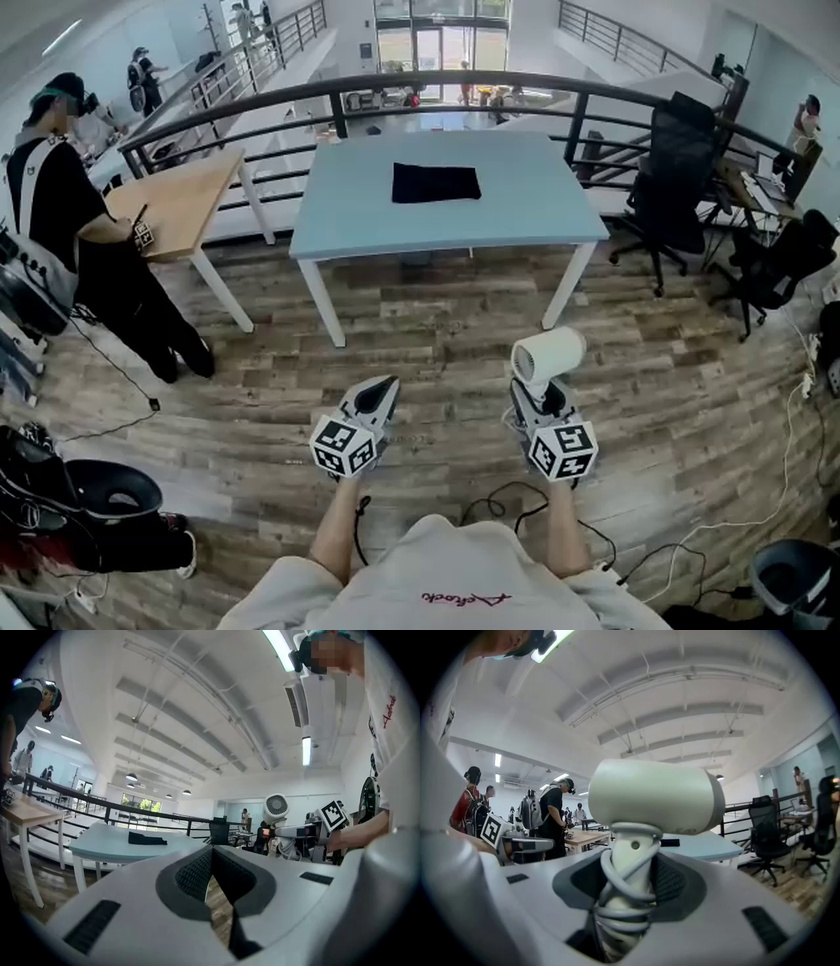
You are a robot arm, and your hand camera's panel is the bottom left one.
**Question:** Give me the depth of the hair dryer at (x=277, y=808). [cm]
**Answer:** 23.7 centimetres.

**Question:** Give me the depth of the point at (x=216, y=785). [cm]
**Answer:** 651.6 centimetres.

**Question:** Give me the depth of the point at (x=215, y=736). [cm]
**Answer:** 320.8 centimetres.

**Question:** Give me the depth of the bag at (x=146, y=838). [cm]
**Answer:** 79.7 centimetres.

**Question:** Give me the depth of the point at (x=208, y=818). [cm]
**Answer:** 621.5 centimetres.

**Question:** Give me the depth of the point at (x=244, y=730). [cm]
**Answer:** 238.7 centimetres.

